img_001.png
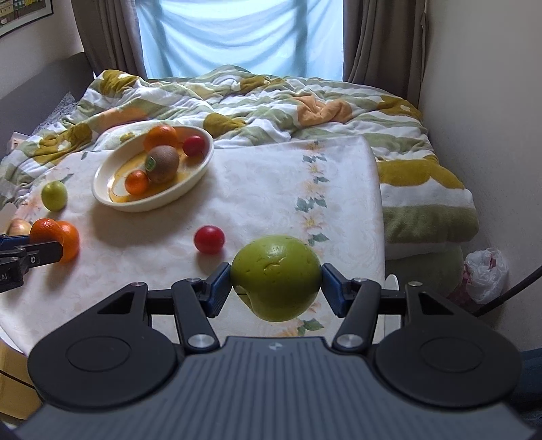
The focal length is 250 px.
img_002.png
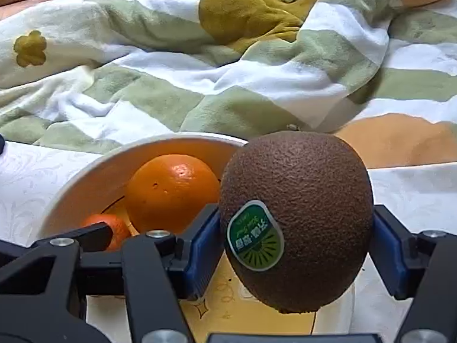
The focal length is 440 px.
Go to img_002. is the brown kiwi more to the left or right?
right
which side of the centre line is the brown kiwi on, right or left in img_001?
left
